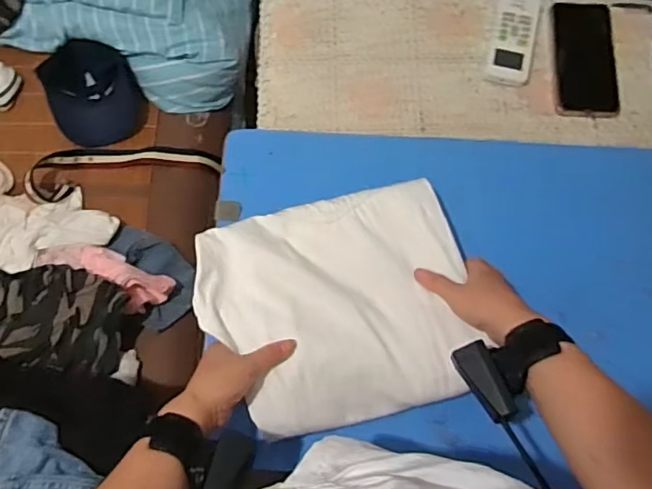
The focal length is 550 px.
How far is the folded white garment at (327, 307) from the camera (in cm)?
57.4
